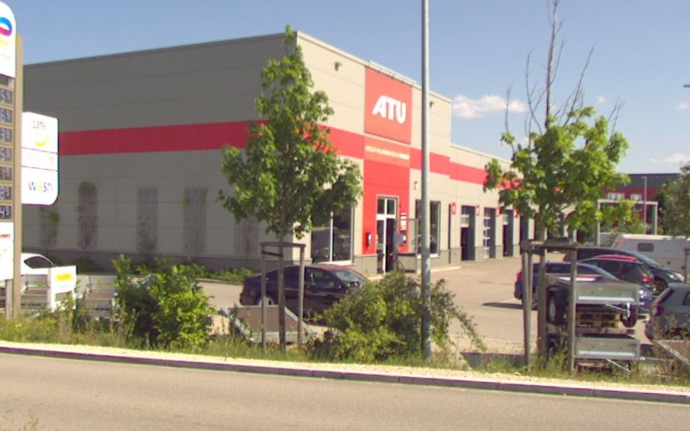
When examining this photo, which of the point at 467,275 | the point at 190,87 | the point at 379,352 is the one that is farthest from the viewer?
the point at 467,275

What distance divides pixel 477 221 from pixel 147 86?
27.4 m

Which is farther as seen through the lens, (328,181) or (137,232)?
(137,232)

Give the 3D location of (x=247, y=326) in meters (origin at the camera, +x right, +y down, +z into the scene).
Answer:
(-1.74, 1.93, 13.96)

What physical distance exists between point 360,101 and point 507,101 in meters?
22.3

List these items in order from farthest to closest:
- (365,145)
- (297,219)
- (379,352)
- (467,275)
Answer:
(467,275) > (365,145) > (297,219) > (379,352)

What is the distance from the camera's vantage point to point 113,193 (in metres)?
32.4

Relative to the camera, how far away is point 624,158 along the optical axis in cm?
1138

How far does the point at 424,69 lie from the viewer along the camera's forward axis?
12769 millimetres

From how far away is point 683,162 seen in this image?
34802 mm

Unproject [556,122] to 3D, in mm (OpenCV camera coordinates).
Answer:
(2778, -1189, 10763)

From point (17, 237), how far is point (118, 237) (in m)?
16.9

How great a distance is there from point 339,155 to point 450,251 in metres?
35.2

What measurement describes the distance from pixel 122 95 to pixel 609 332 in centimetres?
2336

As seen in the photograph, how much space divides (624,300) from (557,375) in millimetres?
4401

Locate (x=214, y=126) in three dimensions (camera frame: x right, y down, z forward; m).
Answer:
(-5.06, -3.34, 30.17)

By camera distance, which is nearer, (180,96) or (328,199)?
(328,199)

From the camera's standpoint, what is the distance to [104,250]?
32.5m

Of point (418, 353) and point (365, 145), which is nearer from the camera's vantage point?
point (418, 353)

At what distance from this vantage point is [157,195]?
31293 millimetres

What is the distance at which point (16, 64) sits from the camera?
50.7 ft

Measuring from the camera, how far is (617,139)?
1123cm

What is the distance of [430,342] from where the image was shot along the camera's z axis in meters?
12.7
